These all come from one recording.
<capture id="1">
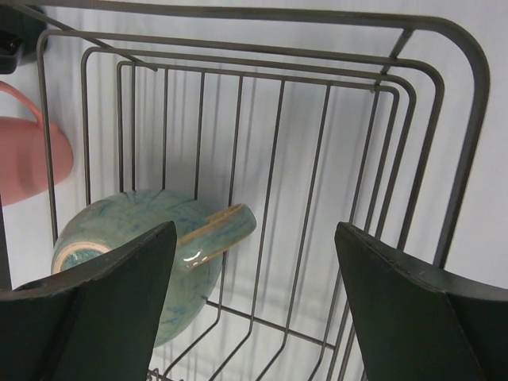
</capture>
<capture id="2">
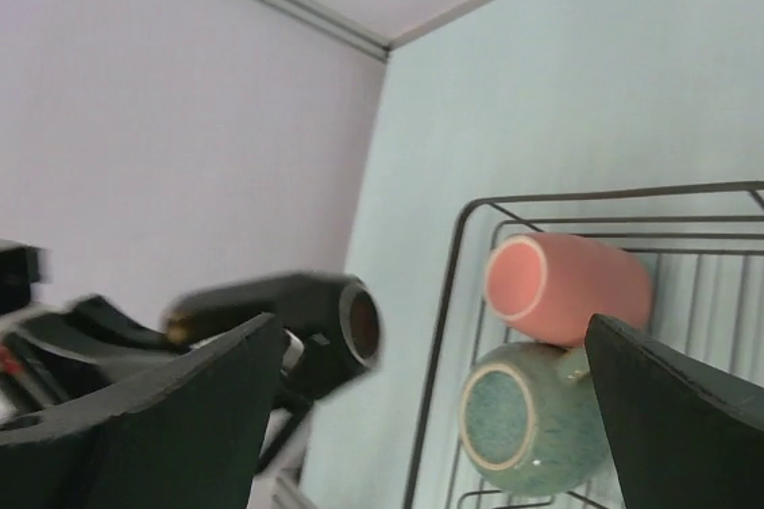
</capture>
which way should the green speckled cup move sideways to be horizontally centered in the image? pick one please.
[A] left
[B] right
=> [A]
